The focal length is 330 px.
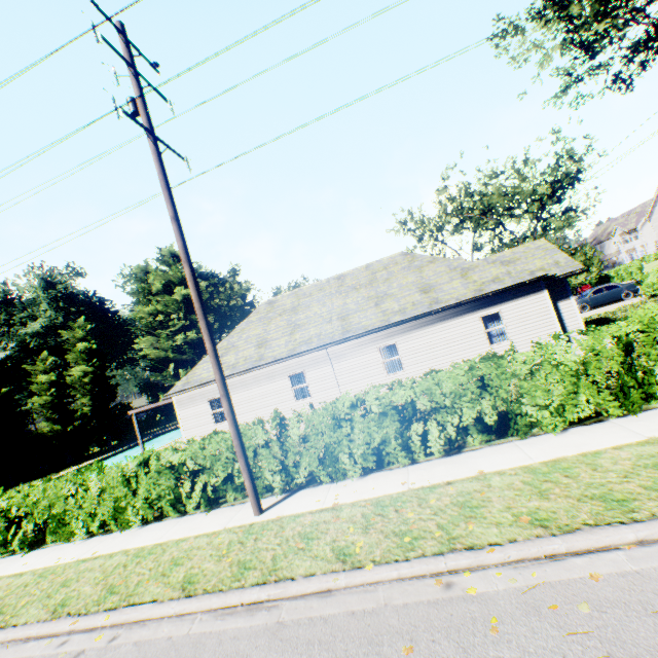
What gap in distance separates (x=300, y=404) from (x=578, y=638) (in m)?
15.1

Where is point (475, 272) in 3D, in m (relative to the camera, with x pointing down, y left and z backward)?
(-2.86, -7.47, -16.77)

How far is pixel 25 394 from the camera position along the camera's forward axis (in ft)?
146

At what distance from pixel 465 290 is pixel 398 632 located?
14.8m

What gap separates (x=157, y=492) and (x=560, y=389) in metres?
9.80

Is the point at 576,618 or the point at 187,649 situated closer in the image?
the point at 576,618

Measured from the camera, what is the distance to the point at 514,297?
50.2 ft

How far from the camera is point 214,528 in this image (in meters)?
7.09

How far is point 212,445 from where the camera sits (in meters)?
8.29

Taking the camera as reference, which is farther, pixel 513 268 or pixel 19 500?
pixel 513 268

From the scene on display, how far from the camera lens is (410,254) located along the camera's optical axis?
20.7 meters

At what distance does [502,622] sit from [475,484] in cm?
254

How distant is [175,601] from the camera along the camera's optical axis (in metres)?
4.93

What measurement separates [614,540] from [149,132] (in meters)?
10.7

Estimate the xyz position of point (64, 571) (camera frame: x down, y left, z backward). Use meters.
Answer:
(5.38, 5.89, -7.32)

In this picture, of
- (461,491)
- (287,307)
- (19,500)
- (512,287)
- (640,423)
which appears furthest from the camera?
(287,307)

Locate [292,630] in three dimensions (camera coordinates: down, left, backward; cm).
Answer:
(355, 43, -387)

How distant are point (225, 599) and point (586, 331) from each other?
838cm

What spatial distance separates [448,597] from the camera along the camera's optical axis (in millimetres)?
3650

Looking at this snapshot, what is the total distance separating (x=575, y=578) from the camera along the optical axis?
3410 millimetres

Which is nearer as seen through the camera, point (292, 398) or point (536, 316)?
point (536, 316)

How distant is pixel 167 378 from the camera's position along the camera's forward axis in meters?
44.1

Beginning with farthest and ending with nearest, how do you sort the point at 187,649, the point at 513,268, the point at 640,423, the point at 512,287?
the point at 513,268 > the point at 512,287 > the point at 640,423 > the point at 187,649
